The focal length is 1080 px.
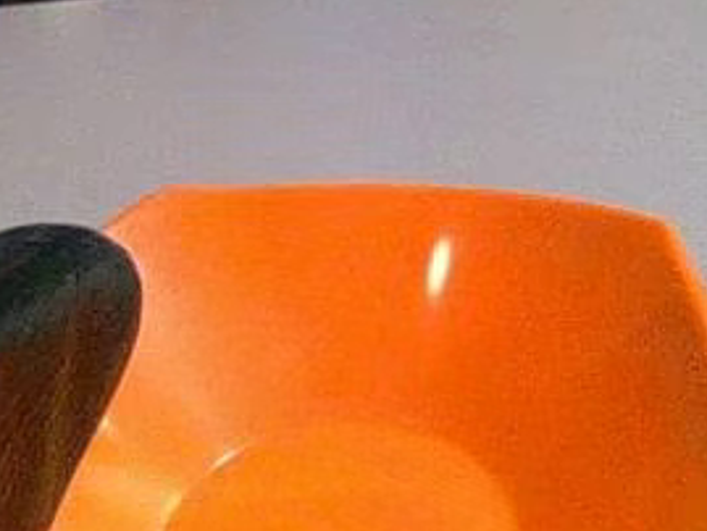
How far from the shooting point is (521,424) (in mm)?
269

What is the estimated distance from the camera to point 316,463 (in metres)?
0.281

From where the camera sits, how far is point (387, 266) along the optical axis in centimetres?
29.5

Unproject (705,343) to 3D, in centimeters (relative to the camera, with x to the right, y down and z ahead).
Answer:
(7.5, 1.6, 23.1)

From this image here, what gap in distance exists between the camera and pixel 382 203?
0.299 meters

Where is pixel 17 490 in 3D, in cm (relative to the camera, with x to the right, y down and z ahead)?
(-2.5, 1.6, 8.0)

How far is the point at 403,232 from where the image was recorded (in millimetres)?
296

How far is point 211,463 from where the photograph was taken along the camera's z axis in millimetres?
284

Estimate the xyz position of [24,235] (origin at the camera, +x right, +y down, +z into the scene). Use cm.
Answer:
(-2.9, -0.3, 9.4)

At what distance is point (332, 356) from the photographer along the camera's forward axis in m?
0.294

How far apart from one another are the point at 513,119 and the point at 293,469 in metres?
0.236

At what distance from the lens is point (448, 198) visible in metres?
0.294

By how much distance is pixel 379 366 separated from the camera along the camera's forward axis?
291mm
